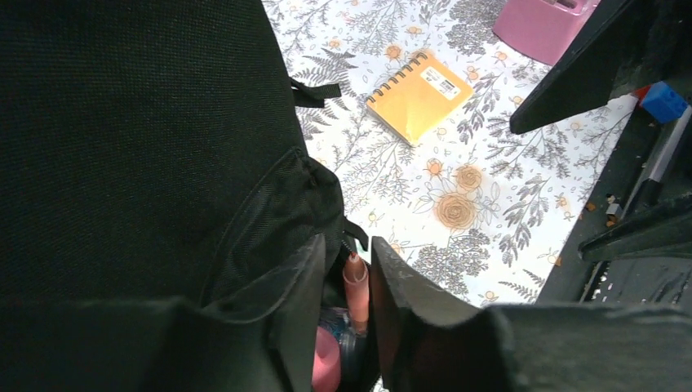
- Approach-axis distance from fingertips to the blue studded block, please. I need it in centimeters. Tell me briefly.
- 22.4 cm along the approach axis.
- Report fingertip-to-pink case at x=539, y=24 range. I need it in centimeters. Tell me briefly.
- The pink case at x=539, y=24 is 40.2 cm away.
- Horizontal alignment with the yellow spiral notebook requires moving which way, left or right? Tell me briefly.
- Right for the yellow spiral notebook.
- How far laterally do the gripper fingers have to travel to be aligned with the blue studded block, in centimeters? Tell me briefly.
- Close to 32.8 cm right.
